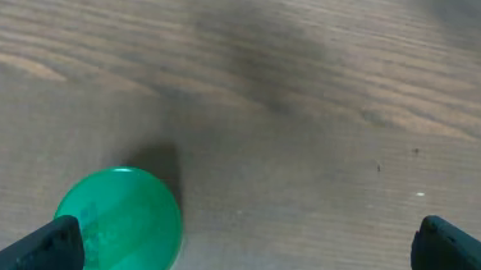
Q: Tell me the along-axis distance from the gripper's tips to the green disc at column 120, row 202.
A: About 10 cm.
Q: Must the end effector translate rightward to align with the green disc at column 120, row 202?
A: no
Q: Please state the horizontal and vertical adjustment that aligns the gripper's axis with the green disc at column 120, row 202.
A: 6 cm to the left, then 7 cm down.
